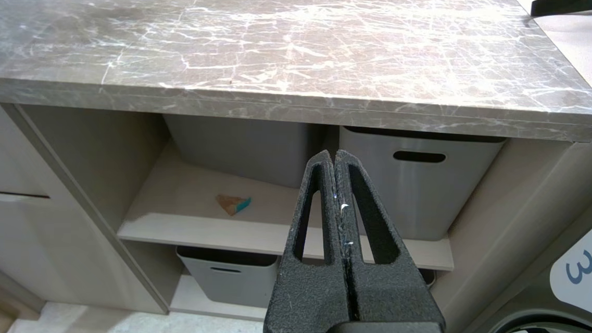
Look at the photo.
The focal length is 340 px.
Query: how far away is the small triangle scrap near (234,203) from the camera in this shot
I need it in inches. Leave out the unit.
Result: 30.9
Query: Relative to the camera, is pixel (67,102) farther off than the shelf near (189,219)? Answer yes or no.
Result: no
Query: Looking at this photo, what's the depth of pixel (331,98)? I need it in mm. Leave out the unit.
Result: 345
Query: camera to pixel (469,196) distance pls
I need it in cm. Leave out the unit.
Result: 57.7
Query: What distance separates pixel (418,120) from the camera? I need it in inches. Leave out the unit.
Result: 13.9
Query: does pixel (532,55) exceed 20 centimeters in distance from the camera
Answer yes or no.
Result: yes
